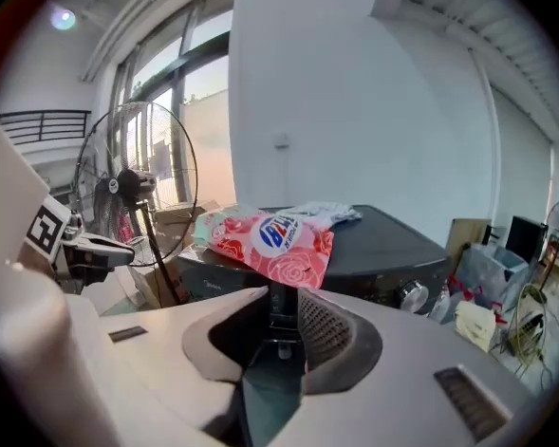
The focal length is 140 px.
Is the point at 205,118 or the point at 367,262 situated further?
the point at 205,118

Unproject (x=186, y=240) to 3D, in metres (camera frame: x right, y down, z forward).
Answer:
(-0.804, 0.150, 1.125)

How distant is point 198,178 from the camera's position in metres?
1.456

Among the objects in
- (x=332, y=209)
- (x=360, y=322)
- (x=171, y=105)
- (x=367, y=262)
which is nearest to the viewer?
(x=360, y=322)

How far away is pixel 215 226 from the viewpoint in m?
0.282

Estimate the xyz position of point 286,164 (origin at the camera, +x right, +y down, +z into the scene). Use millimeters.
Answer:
(41, -380, 882)

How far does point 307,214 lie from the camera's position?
43.1 cm

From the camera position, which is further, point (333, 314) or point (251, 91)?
point (251, 91)

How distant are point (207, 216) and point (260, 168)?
72.3 cm

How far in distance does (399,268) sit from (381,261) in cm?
3.3

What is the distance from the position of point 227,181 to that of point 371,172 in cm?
126.3

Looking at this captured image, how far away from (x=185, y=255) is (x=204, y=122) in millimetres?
1592

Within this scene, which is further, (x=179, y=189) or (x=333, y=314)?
(x=179, y=189)

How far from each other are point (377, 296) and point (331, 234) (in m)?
0.158

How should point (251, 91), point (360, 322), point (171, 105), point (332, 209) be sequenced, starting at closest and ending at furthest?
point (360, 322) < point (332, 209) < point (251, 91) < point (171, 105)

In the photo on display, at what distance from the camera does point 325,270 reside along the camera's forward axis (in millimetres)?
213

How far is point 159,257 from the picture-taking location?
665 mm

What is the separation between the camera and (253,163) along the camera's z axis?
928 millimetres

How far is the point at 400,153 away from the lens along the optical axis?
2.230 ft

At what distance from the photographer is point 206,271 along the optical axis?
0.271m

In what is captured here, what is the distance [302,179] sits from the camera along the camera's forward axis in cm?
88.8

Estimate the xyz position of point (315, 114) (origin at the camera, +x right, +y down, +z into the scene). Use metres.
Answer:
(0.218, -0.676, 0.741)

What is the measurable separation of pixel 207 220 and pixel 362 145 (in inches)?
36.27
